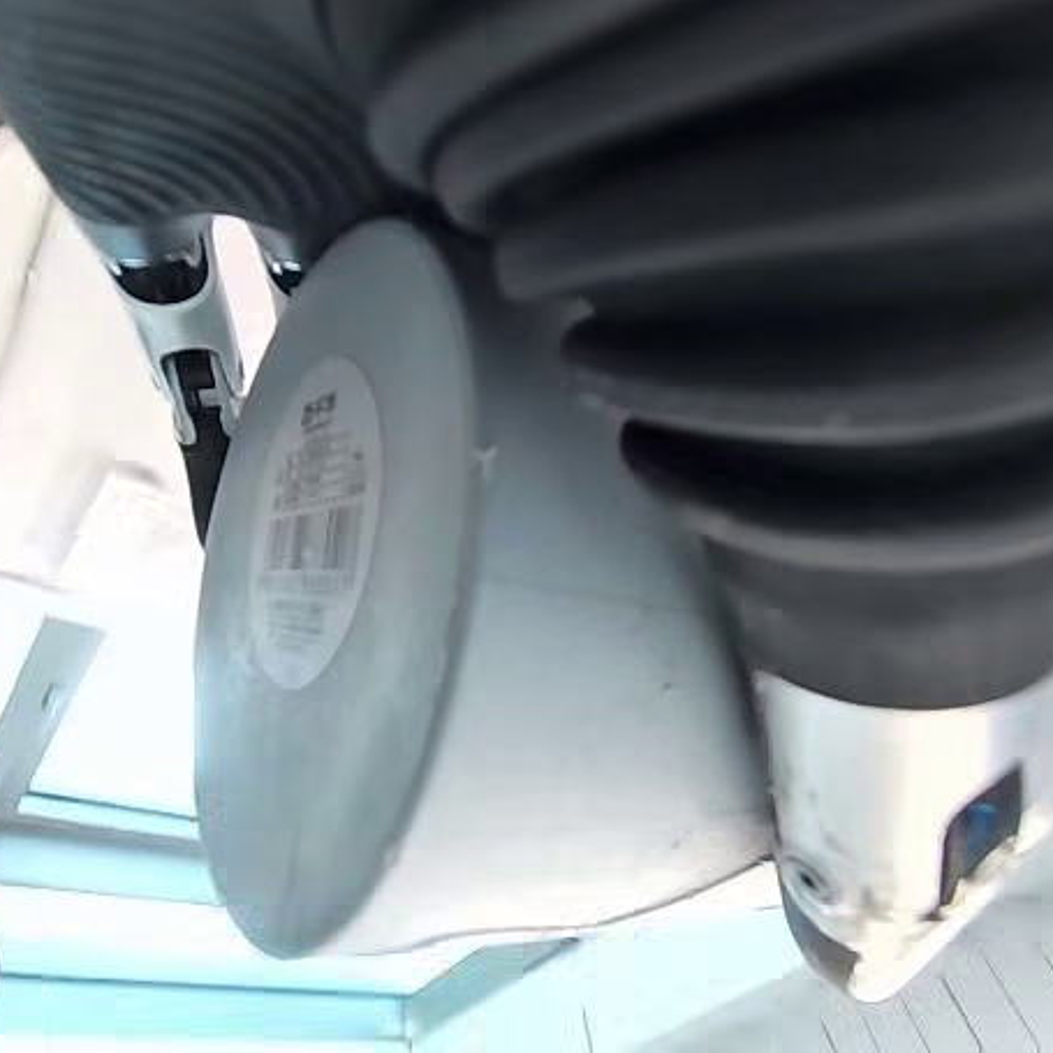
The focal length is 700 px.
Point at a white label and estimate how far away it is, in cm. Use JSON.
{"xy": [325, 464], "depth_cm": 8.7}
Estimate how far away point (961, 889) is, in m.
0.077
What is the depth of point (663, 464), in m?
0.065
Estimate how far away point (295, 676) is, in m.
0.085
